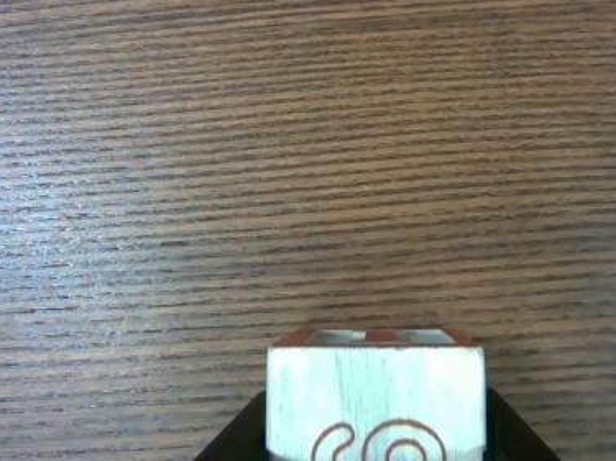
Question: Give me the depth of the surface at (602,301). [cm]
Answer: I'd say 9.6cm.

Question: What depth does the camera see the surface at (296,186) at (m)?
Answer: It's 0.106m away.

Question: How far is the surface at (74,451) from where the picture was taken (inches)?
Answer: About 4.2in from the camera.

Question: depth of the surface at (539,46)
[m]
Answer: It's roughly 0.104m from the lens.

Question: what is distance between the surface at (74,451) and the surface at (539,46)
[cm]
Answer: It comes to 12.0cm.

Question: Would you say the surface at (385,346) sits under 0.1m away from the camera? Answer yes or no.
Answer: yes

